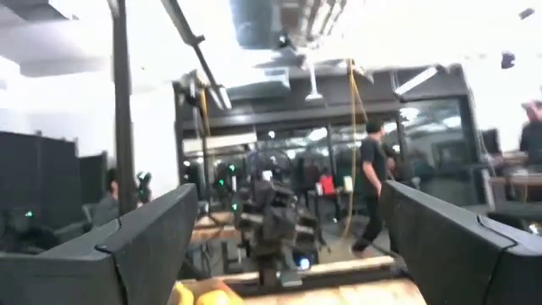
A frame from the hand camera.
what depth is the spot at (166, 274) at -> 0.082 m.
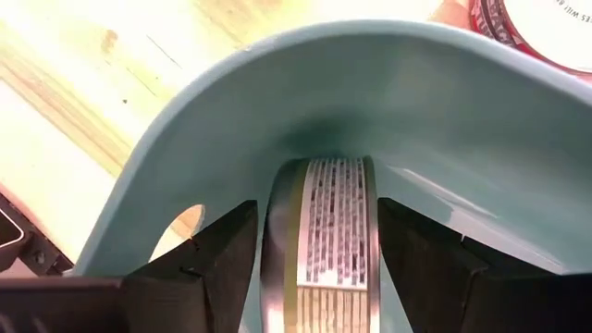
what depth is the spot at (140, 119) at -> 0.187 m.
